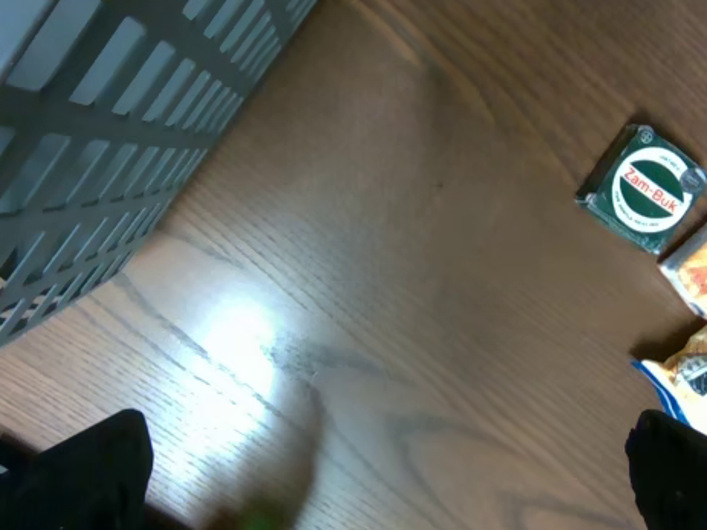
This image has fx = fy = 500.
The estimated depth of the spot at (116, 200) from the camera is 0.215 m.
The estimated depth of the spot at (199, 156) from the camera is 0.296 m.
The estimated depth of the spot at (263, 382) from the camera is 0.364 m.
